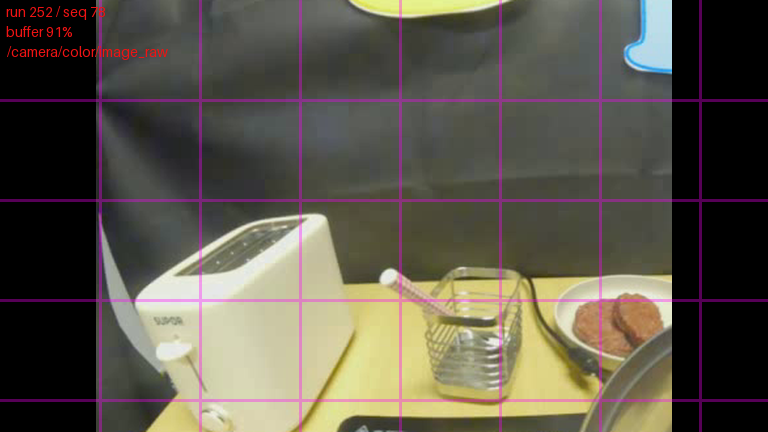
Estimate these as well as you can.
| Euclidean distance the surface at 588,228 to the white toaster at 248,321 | 49.6cm |
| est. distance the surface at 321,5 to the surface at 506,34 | 28.3cm |
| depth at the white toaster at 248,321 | 32.8cm |
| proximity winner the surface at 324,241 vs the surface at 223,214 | the surface at 324,241 |
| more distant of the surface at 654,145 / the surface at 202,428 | the surface at 654,145 |
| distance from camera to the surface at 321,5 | 57.1cm |
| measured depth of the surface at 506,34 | 53.1cm |
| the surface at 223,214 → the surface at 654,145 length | 70.0cm |
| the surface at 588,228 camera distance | 57.6cm |
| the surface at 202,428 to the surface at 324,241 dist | 28.0cm |
